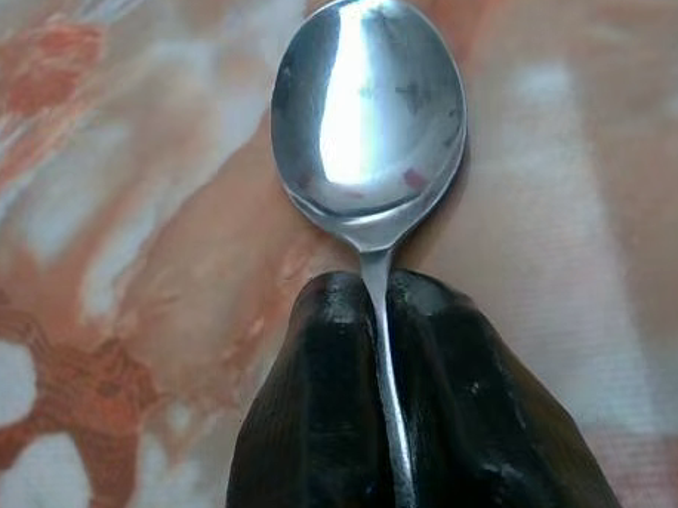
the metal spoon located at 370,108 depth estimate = 12.7 centimetres
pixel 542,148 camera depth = 12.1 centimetres
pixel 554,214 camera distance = 11.4 centimetres
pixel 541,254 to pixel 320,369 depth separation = 3.8 centimetres
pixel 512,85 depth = 13.0 centimetres
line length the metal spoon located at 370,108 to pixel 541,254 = 4.7 centimetres
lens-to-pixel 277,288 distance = 12.2 centimetres
